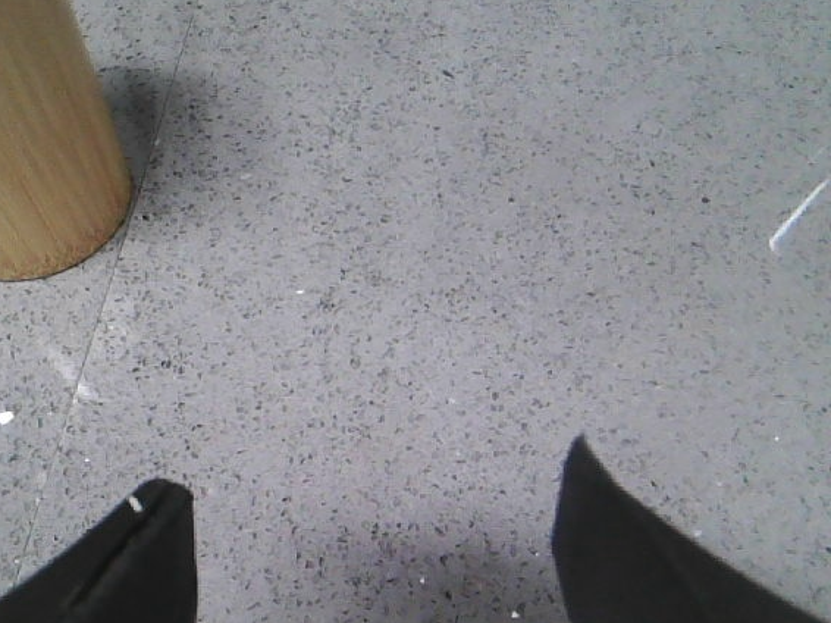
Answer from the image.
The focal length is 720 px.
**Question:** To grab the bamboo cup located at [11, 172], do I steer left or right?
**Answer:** left

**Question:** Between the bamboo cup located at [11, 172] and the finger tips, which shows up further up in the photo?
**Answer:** the bamboo cup located at [11, 172]

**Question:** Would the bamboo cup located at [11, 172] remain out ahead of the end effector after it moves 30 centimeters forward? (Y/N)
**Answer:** N

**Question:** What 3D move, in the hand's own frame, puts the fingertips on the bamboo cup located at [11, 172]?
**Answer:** left by 11.3 centimeters, up by 3.6 centimeters and forward by 13.4 centimeters

